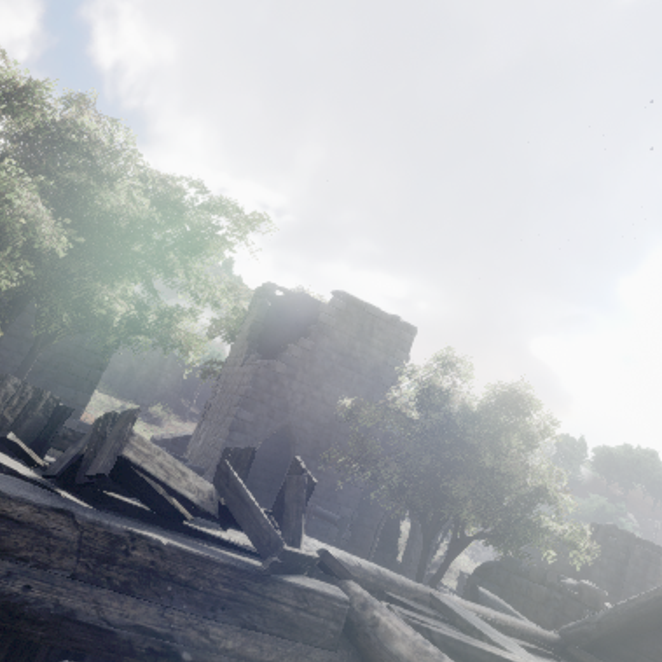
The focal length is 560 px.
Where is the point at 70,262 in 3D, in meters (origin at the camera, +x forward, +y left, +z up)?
(12.40, 5.39, 1.51)

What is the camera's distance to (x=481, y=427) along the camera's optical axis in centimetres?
1645

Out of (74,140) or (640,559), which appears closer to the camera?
(74,140)

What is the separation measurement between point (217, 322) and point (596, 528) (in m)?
21.9

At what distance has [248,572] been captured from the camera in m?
4.73

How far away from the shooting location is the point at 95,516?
4.45 m

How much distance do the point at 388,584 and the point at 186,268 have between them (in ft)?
35.0

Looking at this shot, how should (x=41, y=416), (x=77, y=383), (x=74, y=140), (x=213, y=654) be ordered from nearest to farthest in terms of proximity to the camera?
(x=213, y=654), (x=41, y=416), (x=74, y=140), (x=77, y=383)

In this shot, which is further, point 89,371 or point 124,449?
point 89,371

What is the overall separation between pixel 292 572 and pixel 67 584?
1.75 metres

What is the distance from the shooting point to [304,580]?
201 inches

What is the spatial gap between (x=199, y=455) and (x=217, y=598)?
768 inches

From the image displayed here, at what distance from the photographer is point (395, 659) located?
4338 mm

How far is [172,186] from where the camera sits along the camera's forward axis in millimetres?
16782

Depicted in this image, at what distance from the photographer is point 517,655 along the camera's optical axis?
586 centimetres

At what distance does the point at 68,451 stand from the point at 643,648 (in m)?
7.47

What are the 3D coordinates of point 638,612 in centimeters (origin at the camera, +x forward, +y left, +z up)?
(734, -413, -372)

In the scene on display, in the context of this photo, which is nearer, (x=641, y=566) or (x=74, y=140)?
(x=74, y=140)

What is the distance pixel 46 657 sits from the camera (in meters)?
6.60

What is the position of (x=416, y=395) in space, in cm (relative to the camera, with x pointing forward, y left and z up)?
(1837, -292, -205)

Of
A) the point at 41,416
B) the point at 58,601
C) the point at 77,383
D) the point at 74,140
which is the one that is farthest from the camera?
the point at 77,383

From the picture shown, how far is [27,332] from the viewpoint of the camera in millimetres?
18965

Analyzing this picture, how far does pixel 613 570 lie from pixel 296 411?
580 inches
